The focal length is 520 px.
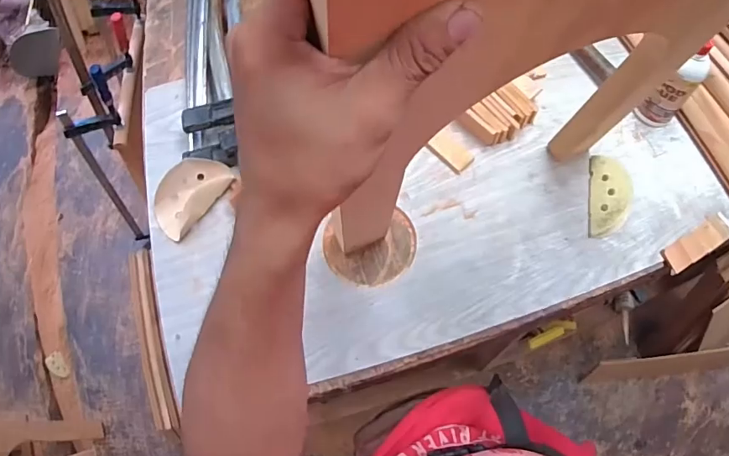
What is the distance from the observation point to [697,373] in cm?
131.5

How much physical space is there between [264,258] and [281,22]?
105 millimetres

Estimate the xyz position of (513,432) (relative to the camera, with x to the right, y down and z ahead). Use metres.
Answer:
(0.139, 0.209, 0.478)

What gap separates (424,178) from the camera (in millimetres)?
671

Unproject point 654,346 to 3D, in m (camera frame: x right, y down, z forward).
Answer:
(0.801, 0.357, 1.278)

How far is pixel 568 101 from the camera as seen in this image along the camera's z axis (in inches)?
28.31

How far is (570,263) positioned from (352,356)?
301 mm

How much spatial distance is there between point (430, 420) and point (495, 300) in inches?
6.62

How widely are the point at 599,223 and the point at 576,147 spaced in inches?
4.18

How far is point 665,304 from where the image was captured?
1.07 meters

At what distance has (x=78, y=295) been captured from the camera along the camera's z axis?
1.58 m

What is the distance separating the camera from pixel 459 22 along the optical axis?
190 mm

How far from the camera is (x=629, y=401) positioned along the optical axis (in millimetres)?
1328

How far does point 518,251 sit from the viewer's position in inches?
25.09

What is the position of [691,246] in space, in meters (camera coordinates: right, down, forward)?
(0.452, 0.034, 0.619)

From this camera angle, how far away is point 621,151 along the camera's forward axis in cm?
68.4
